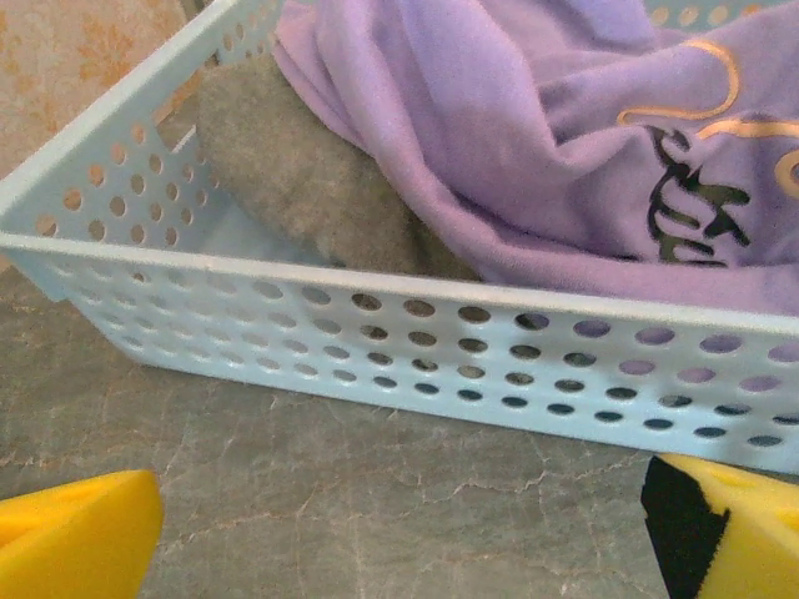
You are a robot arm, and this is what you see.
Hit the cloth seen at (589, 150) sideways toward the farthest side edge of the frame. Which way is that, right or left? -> left
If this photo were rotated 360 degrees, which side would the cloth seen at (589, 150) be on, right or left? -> right
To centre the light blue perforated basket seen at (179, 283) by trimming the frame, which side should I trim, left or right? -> right
